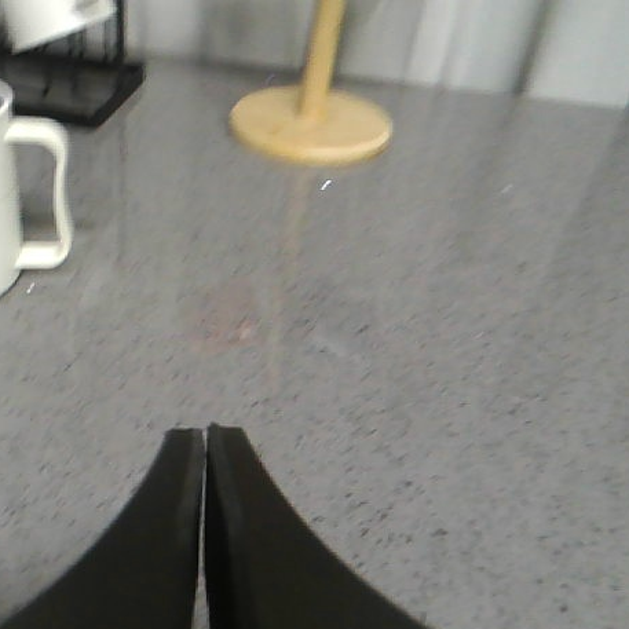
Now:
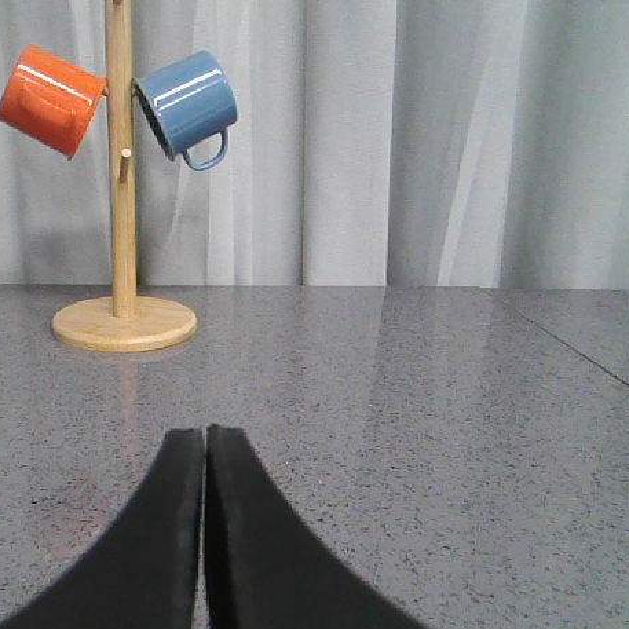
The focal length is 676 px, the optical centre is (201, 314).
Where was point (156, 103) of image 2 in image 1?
out of view
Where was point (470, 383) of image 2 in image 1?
out of view
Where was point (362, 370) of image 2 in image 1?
[583, 226]
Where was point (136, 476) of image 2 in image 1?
[311, 324]
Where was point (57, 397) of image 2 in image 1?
[232, 211]
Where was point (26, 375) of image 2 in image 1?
[201, 178]
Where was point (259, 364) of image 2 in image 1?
[458, 199]
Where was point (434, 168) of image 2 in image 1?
out of view
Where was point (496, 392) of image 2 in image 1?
out of view
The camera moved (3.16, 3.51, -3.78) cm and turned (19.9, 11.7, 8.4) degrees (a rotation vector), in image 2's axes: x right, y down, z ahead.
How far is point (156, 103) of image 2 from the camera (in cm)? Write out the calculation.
Match in image 1: out of view, so can't triangulate
Depth ≈ 55.1 cm
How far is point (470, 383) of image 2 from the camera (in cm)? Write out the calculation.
Match in image 1: out of view, so can't triangulate
Depth ≈ 52.4 cm
